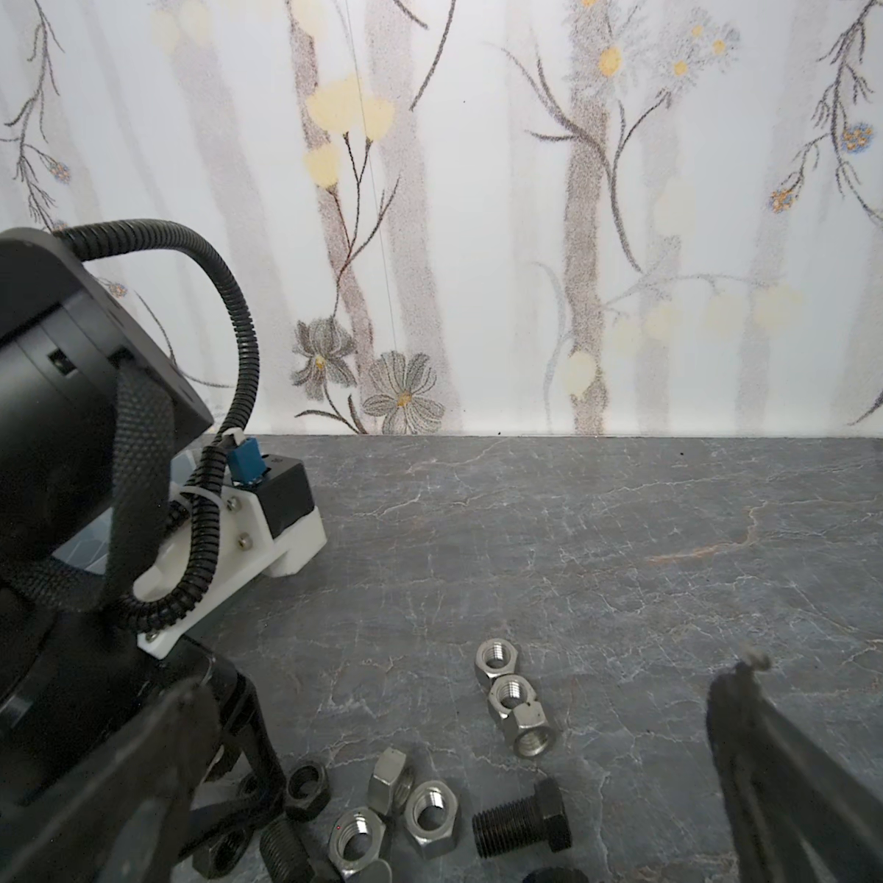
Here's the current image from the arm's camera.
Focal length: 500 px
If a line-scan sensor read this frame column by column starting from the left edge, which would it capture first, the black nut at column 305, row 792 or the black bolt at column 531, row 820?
The black nut.

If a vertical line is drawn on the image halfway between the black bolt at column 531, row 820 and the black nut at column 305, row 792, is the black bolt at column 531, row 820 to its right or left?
Right.

